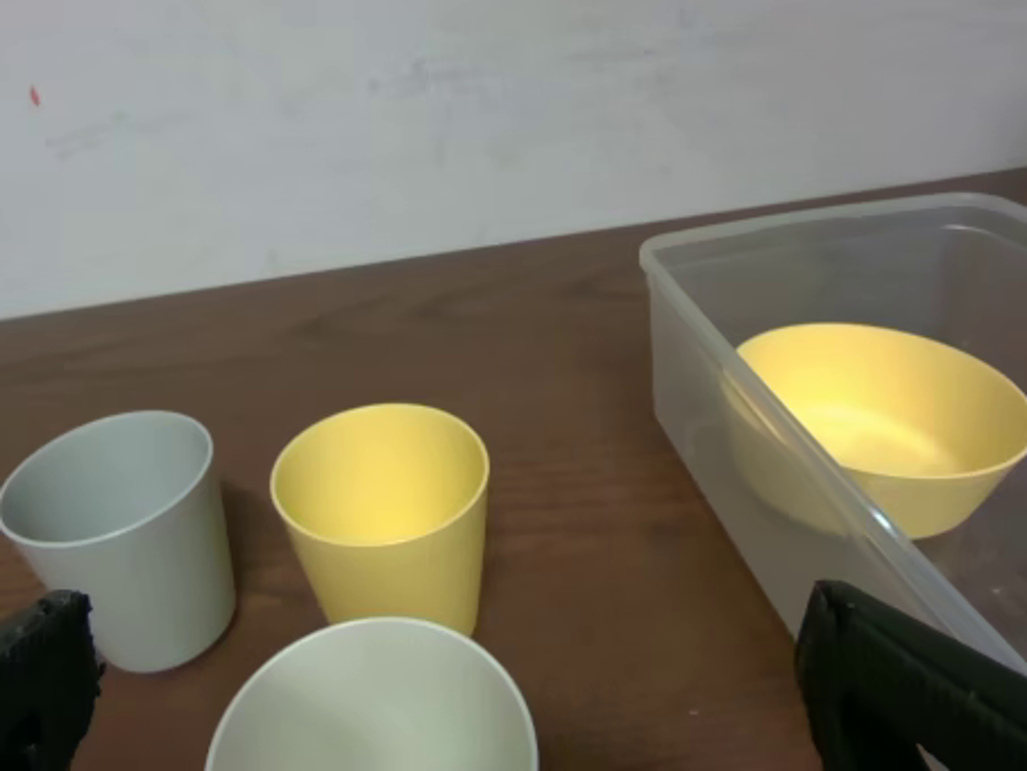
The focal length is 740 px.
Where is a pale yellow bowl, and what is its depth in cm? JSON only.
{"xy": [921, 420], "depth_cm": 34.3}
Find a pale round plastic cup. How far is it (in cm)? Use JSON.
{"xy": [105, 511], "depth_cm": 30.5}
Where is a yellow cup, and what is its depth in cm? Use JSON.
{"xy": [377, 479], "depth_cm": 30.0}
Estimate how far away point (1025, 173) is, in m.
0.611
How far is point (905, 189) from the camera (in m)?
0.611
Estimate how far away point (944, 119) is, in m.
0.587
